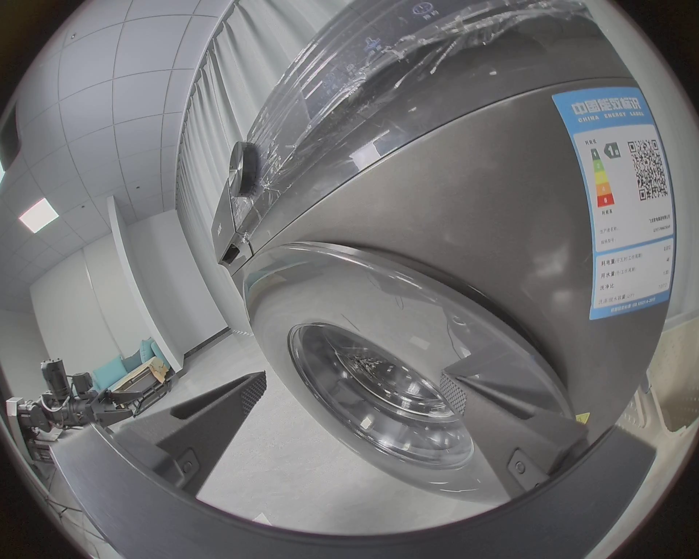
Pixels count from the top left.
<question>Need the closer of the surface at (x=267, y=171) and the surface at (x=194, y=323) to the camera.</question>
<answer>The surface at (x=267, y=171).</answer>
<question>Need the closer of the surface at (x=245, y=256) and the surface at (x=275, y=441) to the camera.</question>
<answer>The surface at (x=245, y=256).</answer>
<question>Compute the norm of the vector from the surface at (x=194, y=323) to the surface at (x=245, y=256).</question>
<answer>408.9 centimetres.</answer>
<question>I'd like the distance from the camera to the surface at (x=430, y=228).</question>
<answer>9.1 centimetres.</answer>
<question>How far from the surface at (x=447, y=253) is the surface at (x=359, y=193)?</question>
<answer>6.0 centimetres.</answer>
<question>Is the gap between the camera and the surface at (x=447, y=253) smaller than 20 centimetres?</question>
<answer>Yes.</answer>
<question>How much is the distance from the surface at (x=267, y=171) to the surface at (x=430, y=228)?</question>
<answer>13.5 centimetres.</answer>
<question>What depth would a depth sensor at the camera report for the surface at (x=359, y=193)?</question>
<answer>10.5 centimetres.</answer>
